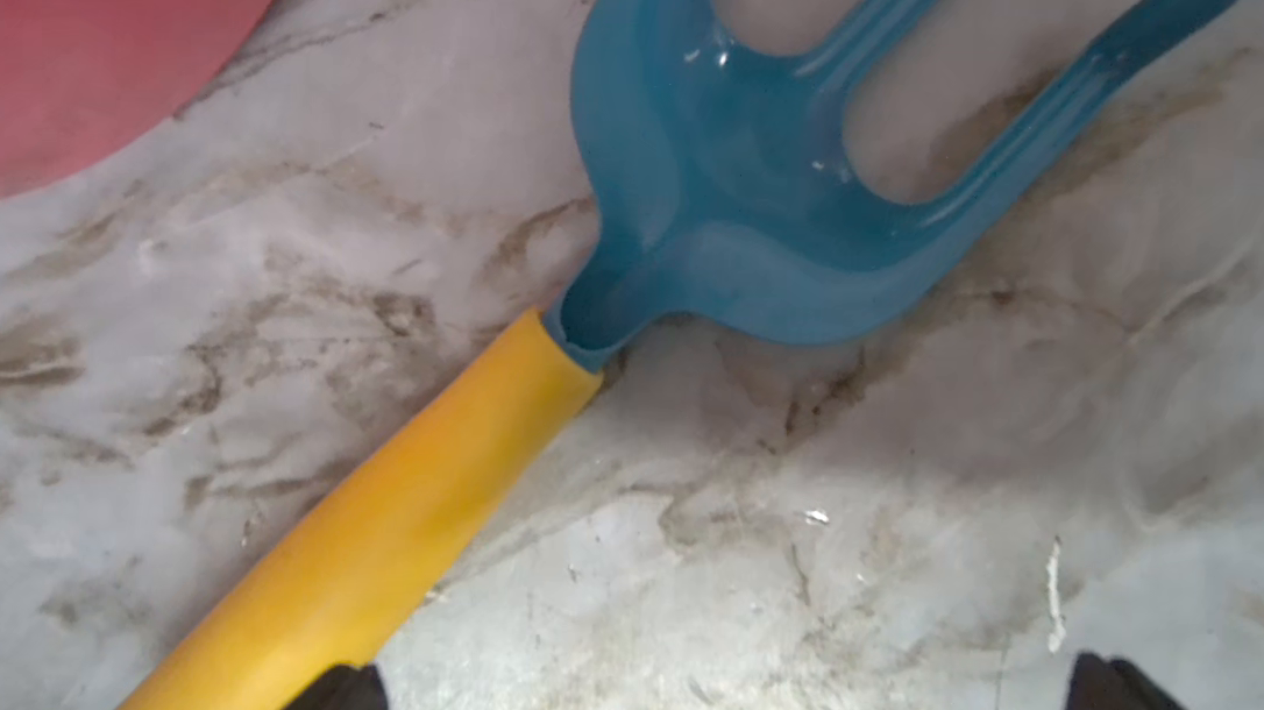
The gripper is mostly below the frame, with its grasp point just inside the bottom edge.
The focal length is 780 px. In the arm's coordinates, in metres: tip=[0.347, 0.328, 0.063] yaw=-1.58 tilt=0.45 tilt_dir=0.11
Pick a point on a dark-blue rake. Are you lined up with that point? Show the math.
Dark-blue rake: at (794, 107)
Where the gripper would land: (751, 554)
Gap right in the image ≈ 0.007 m
Gap up in the image ≈ 0.074 m
Image right, in the arm's axes = (cos(yaw), sin(yaw)) = (cos(-1.58), sin(-1.58)) = (-0.009, -1.000)
Image up, in the arm's axes = (-sin(yaw), cos(yaw)) = (1.000, -0.009)
Move = gap right × image right + gap up × image up = 0.007 × (-0.009, -1.000) + 0.074 × (1.000, -0.009) = (0.074, -0.008) m
Target = tip + move = (0.347, 0.328) + (0.074, -0.008) = (0.421, 0.320) m
Distance to move = √(0.074² + (-0.008)²) = 0.074 m
Lined up (within 0.02 m)? 0.074 ≥ 0.02, so no
